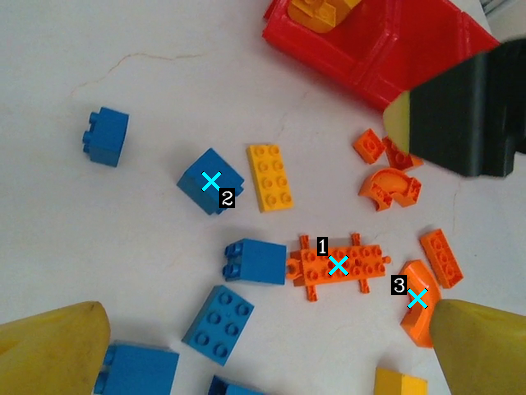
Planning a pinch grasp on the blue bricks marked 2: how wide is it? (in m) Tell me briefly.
Looks like 0.042 metres.
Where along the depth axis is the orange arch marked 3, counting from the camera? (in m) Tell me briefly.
Roughly 0.337 metres from the viewpoint.
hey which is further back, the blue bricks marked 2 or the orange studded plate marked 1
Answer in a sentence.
The orange studded plate is the more distant one.
